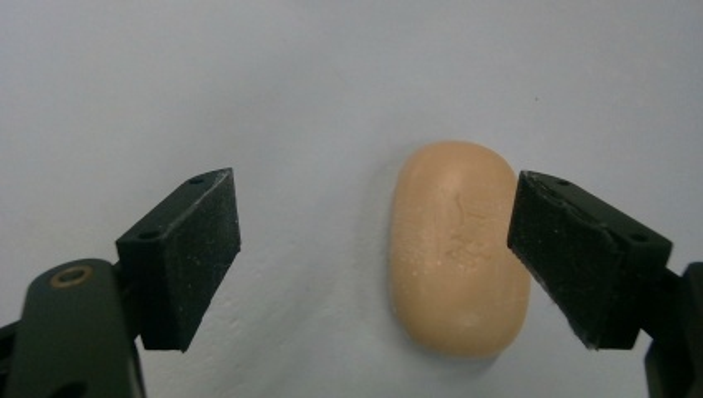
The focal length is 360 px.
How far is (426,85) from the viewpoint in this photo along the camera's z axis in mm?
200

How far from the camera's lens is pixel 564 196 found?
8.6 centimetres

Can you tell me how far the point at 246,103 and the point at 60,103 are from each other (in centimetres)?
9.9

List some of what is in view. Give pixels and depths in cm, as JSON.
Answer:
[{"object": "soap bar", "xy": [458, 246], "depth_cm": 14.6}]

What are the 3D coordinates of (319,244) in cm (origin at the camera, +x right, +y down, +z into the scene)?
(-1.5, 2.1, 16.8)

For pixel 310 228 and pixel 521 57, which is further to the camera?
pixel 521 57

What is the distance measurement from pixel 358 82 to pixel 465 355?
14.6 cm

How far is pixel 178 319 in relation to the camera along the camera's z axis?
7.3 centimetres

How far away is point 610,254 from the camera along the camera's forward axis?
6.9cm

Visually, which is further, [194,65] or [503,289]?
[194,65]

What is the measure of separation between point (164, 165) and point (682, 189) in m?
0.262

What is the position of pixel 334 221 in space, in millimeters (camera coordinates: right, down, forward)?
(-8, 11, 172)

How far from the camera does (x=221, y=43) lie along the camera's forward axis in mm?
206

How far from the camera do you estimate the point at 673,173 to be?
0.606ft

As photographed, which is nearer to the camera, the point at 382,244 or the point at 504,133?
the point at 382,244

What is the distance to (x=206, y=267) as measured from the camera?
8.5cm

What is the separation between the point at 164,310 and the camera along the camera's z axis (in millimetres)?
72

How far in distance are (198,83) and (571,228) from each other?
191 mm
